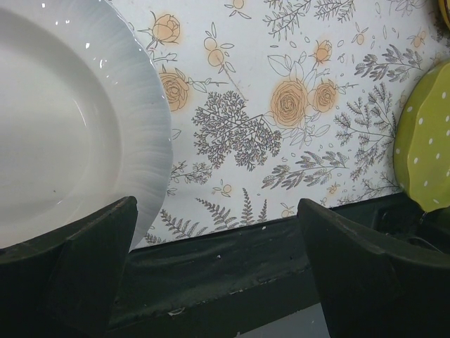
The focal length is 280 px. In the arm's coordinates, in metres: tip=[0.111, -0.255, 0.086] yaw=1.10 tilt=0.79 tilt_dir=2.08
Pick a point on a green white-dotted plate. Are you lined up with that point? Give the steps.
Green white-dotted plate: pixel (422, 139)
Spot straight below the gripper: (173, 175)
Error right in the picture ~ 0.303 m
Error up in the picture ~ 0.013 m
Picture right, in the arm's axes = (cos(yaw), sin(yaw)) = (cos(1.10), sin(1.10)) = (0.454, 0.891)
Picture up, in the arm's axes = (-sin(yaw), cos(yaw)) = (-0.891, 0.454)
Move = error right * picture right + error up * picture up = 0.303 * (0.454, 0.891) + 0.013 * (-0.891, 0.454) = (0.126, 0.276) m
Target = tip + move = (0.111, -0.255) + (0.126, 0.276) = (0.237, 0.021) m
Length of the move = sqrt(0.126**2 + 0.276**2) = 0.303 m
Lined up (within 0.02 m)? 0.303 >= 0.02, so no
